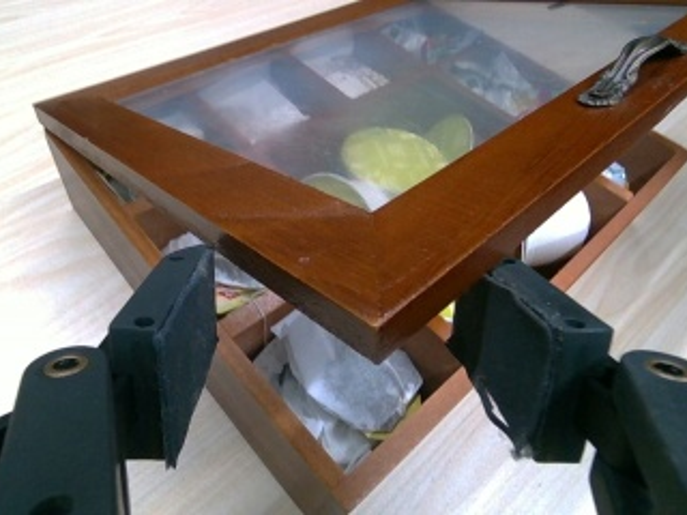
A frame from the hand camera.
Query: Which one is farther, camera-wise: the metal handle at pixel (632, 67) or the point at (305, 63)?
Result: point at (305, 63)
Query: Of the point at (664, 327) and the point at (127, 428), which lies nearer to the camera?
Result: point at (127, 428)
Query: Distance of the point at (683, 243) from camera < 20 centimetres? (Y/N)
Result: N
Query: Depth-wise, which is further back, the point at (295, 211) or the point at (37, 183)?
Result: point at (37, 183)
Query: Looking at this photo, what's the depth of the point at (552, 134) (cm)? Roughly is fine. Number only.
Result: 11
Query: Give the 3D distance separating the point at (295, 211) and the metal handle at pixel (632, 67). (Unit: cm) Roughly is fine. Number only.
Result: 11
